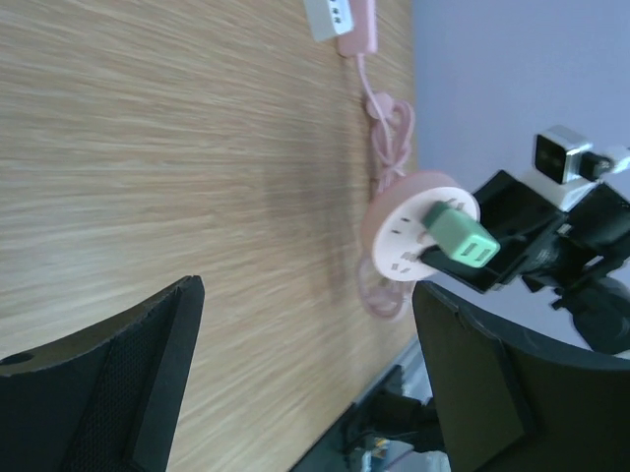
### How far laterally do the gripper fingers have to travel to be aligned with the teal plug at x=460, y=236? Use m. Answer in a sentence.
Lining my fingers up with the teal plug at x=460, y=236 takes a sideways move of 0.110 m to the right.

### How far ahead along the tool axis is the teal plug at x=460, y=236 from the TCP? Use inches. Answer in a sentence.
In the gripper's forward direction, the gap from the tips to the teal plug at x=460, y=236 measures 3.9 in.

